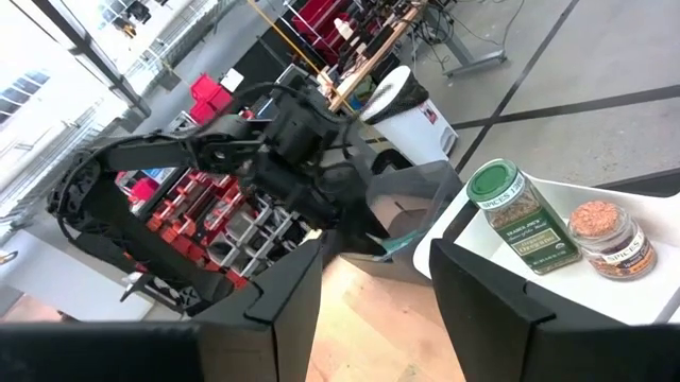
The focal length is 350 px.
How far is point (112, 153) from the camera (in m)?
0.427
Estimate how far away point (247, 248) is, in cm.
219.2
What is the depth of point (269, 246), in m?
2.218
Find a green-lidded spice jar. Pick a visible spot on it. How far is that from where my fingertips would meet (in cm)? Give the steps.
Where the fingertips would meet: at (374, 252), depth ≈ 10.9 cm
Green-lidded spice jar: at (523, 218), depth ≈ 27.5 cm
Forward = object depth − fingertip depth = 27.5 − 10.9 = 16.6 cm
Right of the fingertips ≈ 13.6 cm
Down from the fingertips ≈ 0.1 cm
Distance = √(forward² + right² + down²) = √(16.6² + 13.6² + 0.1²) = 21.5 cm
